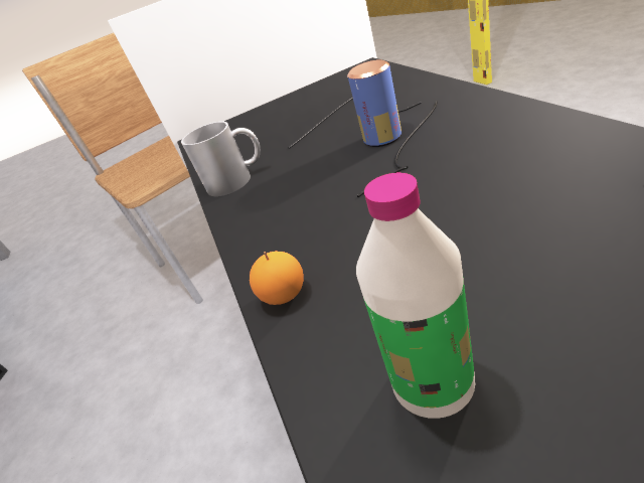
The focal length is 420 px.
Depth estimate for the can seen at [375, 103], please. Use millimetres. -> 659
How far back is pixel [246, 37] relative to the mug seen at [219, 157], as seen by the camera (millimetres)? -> 295
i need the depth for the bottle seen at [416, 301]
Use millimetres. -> 249
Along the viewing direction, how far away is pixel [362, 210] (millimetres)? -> 574
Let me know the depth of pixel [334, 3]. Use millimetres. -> 1027
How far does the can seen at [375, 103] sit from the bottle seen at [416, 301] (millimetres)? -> 481
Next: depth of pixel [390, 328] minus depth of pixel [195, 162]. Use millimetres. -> -429
